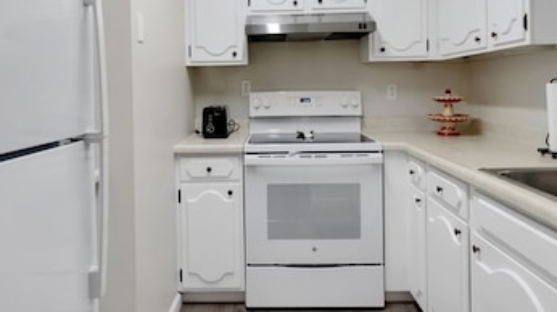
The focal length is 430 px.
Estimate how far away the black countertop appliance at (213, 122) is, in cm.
279.7
